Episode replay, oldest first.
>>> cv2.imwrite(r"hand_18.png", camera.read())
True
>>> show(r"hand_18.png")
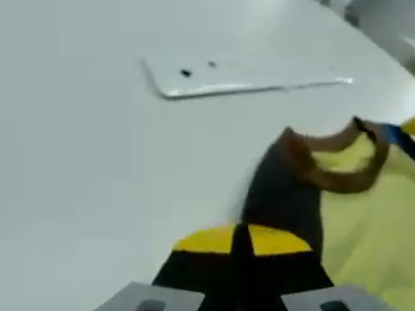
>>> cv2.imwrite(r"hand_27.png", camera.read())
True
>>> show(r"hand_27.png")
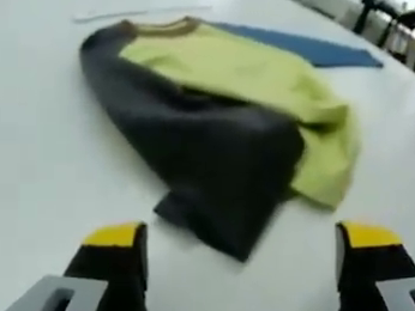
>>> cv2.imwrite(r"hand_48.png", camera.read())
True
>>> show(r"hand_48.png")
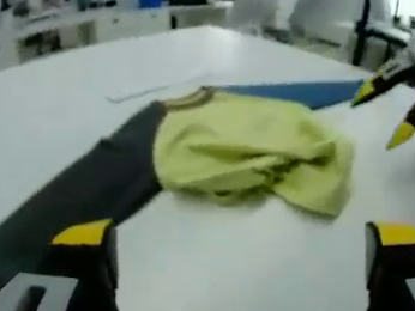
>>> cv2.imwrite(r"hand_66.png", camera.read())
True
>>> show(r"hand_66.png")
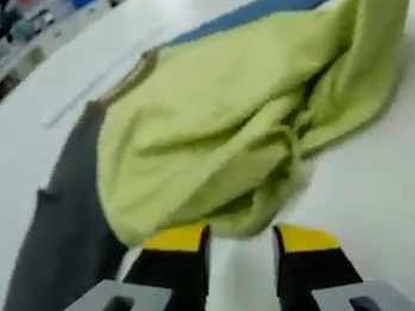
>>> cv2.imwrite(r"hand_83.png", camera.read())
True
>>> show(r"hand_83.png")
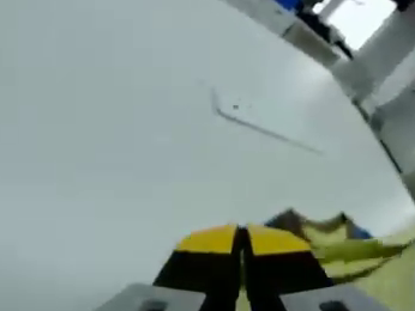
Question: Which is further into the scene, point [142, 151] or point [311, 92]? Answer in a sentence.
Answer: Point [311, 92] lies farther out.

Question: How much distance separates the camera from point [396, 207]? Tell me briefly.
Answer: Looks like 49.8 cm.

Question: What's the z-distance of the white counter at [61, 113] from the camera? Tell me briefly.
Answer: 19.1 cm, roughly.

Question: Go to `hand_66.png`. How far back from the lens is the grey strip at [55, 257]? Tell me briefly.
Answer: Depth: 17.8 cm.

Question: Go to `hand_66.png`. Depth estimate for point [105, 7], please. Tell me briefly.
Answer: 197.1 cm, roughly.

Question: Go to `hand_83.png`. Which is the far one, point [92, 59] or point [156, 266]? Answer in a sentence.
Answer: Point [92, 59] is farther.

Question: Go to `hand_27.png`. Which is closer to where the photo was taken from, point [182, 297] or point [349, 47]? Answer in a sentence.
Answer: I'd say point [182, 297].

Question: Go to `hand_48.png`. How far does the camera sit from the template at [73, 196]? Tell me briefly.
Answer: 28.2 cm or so.

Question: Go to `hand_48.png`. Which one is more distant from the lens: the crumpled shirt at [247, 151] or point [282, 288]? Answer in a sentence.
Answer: That would be the crumpled shirt at [247, 151].

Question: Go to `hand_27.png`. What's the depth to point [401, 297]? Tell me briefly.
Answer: Around 5.0 cm.

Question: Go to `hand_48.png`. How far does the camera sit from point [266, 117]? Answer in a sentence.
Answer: Its depth is about 42.8 cm.

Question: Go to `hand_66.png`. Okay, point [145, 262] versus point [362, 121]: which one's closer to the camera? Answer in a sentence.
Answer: I'd say point [145, 262].

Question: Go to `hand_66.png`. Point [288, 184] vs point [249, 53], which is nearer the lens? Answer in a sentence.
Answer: Point [288, 184] is nearer.

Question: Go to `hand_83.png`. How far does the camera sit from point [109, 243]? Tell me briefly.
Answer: 15.8 cm, roughly.

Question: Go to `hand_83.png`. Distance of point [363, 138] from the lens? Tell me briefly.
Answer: 68.2 cm.

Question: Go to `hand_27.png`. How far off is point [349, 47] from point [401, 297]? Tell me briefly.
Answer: Best guess: 61.3 cm.

